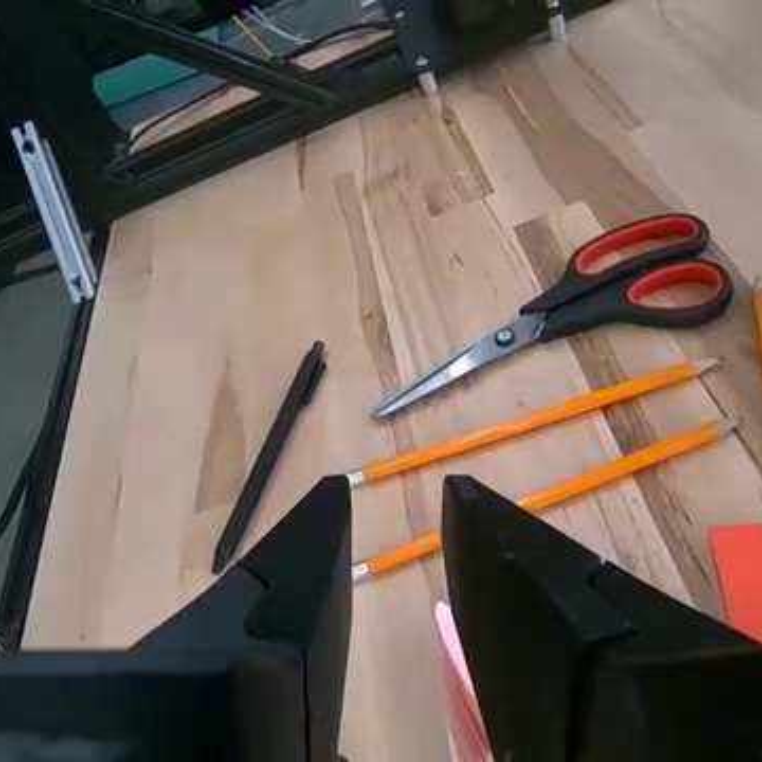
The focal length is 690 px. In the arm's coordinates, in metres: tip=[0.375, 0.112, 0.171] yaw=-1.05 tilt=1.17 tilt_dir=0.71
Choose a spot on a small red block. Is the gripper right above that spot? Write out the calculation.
Small red block: pixel (752, 572)
Going straight down, the gripper lands: below the image
Error right in the image ≈ 0.070 m
Error up in the image ≈ 0.058 m
Image right, in the arm's axes = (cos(yaw), sin(yaw)) = (cos(-1.05), sin(-1.05)) = (0.498, -0.867)
Image up, in the arm's axes = (-sin(yaw), cos(yaw)) = (0.867, 0.498)
Move = error right × image right + error up × image up = 0.070 × (0.498, -0.867) + 0.058 × (0.867, 0.498) = (0.085, -0.032) m
New position = tip + move = (0.375, 0.112) + (0.085, -0.032) = (0.460, 0.080) m
Distance to move = √(0.085² + (-0.032)²) = 0.091 m
Lined up (within 0.02 m)? 0.091 ≥ 0.02, so no
